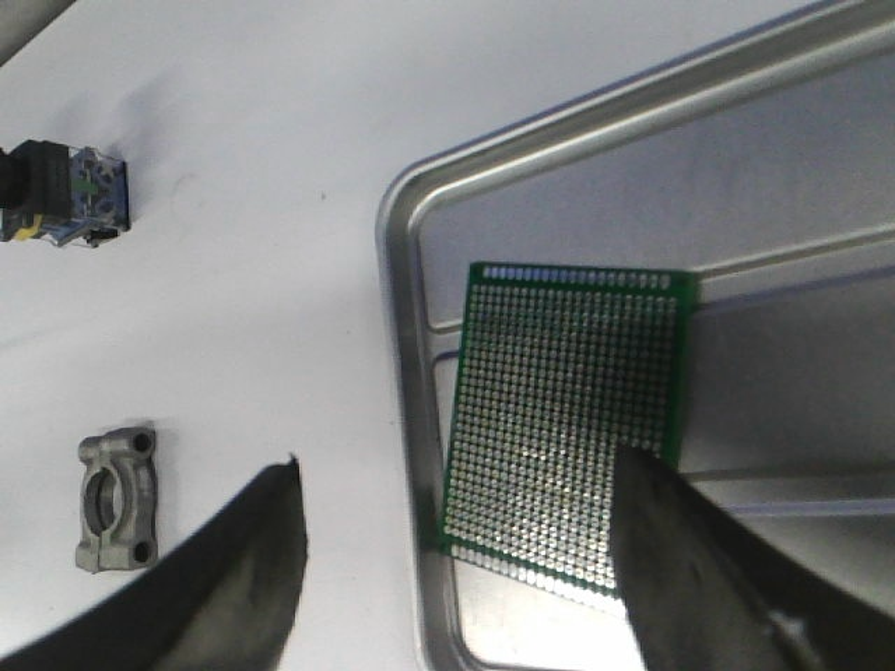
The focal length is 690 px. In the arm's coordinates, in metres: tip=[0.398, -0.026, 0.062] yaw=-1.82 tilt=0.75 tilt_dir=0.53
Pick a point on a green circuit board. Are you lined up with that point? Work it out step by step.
Green circuit board: at (569, 373)
Going straight down, the gripper lands at: (591, 481)
Error right in the image ≈ -0.004 m
Error up in the image ≈ 0.026 m
Image right, in the arm's axes = (cos(yaw), sin(yaw)) = (cos(-1.82), sin(-1.82)) = (-0.247, -0.969)
Image up, in the arm's axes = (-sin(yaw), cos(yaw)) = (0.969, -0.247)
Move = error right · image right + error up · image up = -0.004 · (-0.247, -0.969) + 0.026 · (0.969, -0.247) = (0.026, -0.003) m
New position = tip + move = (0.398, -0.026) + (0.026, -0.003) = (0.424, -0.029) m
Distance to move = √(0.026² + (-0.003)²) = 0.026 m
Lined up (within 0.02 m)? 0.026 ≥ 0.02, so no
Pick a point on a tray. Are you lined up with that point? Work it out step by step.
Tray: at (734, 164)
Going straight down, the gripper lands at: (591, 481)
Error right in the image ≈ 0.037 m
Error up in the image ≈ 0.069 m
Image right, in the arm's axes = (cos(yaw), sin(yaw)) = (cos(-1.82), sin(-1.82)) = (-0.247, -0.969)
Image up, in the arm's axes = (-sin(yaw), cos(yaw)) = (0.969, -0.247)
Move = error right · image right + error up · image up = 0.037 · (-0.247, -0.969) + 0.069 · (0.969, -0.247) = (0.058, -0.053) m
New position = tip + move = (0.398, -0.026) + (0.058, -0.053) = (0.456, -0.079) m
Distance to move = √(0.058² + (-0.053)²) = 0.079 m
Lined up (within 0.02 m)? 0.079 ≥ 0.02, so no
